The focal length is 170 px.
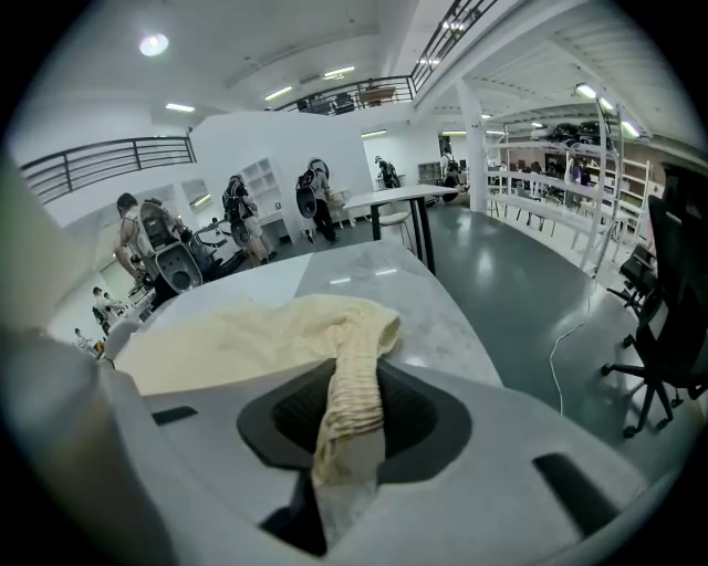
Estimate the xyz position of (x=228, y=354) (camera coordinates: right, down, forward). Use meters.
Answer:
(-0.195, 0.118, 0.208)

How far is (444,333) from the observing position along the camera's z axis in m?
0.176

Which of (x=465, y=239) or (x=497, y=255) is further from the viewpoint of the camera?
(x=465, y=239)

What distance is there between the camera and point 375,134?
4.580 m

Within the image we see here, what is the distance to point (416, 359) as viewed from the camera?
159 mm

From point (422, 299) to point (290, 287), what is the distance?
0.880 feet

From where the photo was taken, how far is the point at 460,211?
2934 millimetres

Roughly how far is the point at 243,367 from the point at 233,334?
3.20 inches

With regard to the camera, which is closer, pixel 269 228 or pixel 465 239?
pixel 465 239

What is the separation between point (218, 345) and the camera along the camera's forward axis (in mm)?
227

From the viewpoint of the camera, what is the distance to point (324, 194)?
8.272 feet

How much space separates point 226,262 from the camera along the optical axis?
2.961m

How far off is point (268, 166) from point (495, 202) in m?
4.875

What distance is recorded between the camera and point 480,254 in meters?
1.603

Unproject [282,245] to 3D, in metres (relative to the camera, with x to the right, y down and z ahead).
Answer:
(-1.693, -0.745, 3.677)

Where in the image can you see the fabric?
(347,365)

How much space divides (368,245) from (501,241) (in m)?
2.265
